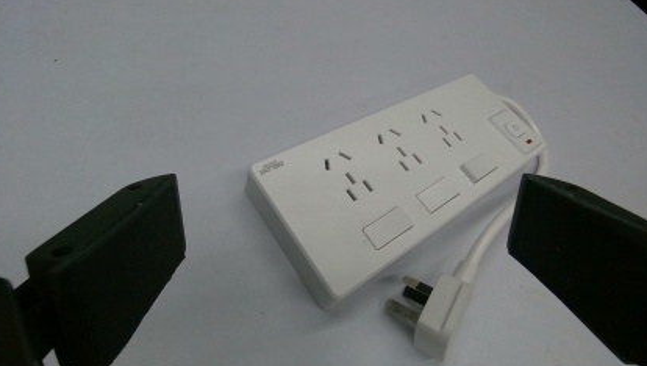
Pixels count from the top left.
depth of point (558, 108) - 32.8 centimeters.
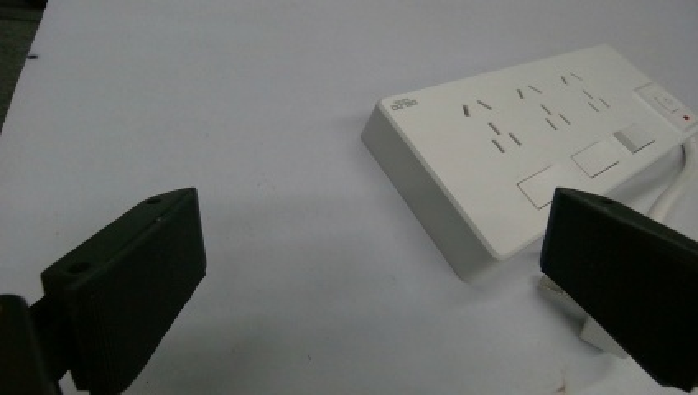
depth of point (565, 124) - 18.8 centimeters.
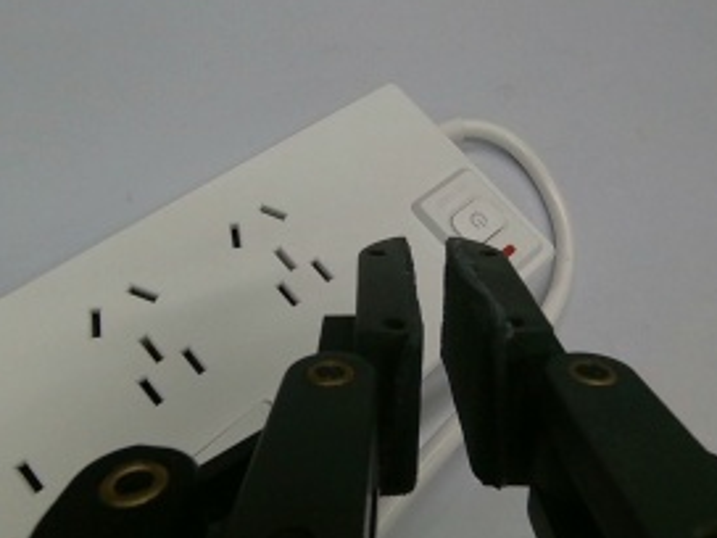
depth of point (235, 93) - 21.9 centimeters.
